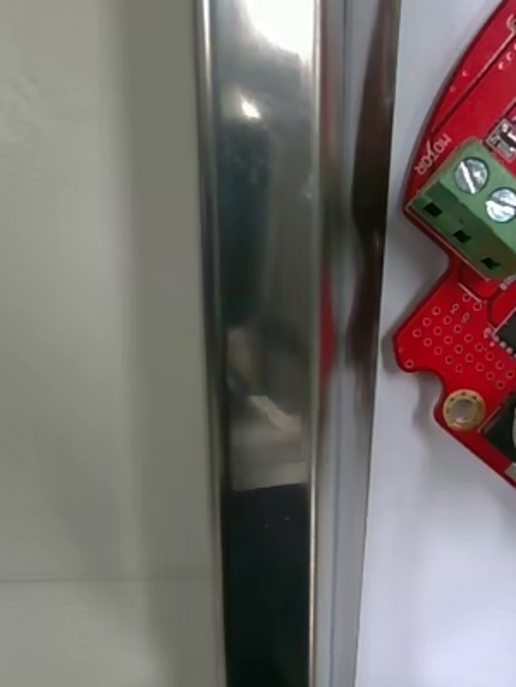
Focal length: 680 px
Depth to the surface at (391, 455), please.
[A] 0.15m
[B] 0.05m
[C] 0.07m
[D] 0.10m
D
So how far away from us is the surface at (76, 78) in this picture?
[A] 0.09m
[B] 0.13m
A
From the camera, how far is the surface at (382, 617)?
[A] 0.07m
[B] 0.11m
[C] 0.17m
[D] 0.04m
B
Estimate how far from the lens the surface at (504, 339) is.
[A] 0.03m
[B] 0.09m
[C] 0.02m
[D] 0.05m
B
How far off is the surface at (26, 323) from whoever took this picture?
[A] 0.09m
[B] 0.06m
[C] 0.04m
A
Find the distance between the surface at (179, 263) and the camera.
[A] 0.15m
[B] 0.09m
B
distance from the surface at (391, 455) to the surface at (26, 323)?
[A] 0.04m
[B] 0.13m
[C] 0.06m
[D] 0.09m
C
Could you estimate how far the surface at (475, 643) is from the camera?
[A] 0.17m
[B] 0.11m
B
